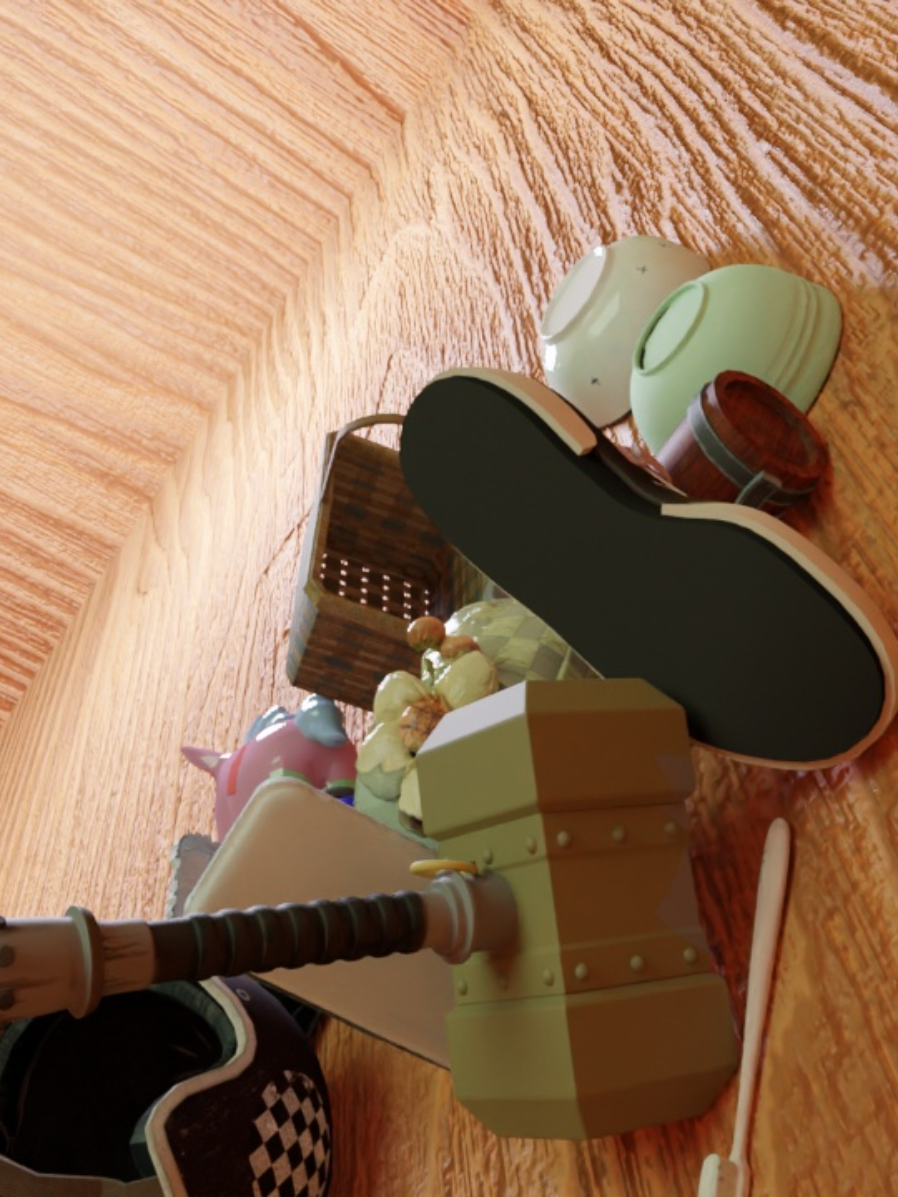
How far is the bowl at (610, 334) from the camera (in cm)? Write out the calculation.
Endpoints: (675, 242), (579, 412)
True span ~ 14.6 cm
Span in pixels = sqrt((675 - 579)**2 + (412 - 242)**2) = 195 px
Focal length ~ 1530 px
Distance from the camera = focal length * true span / span in pixels = 1530 * 14.6 / 195 = 114.6 cm
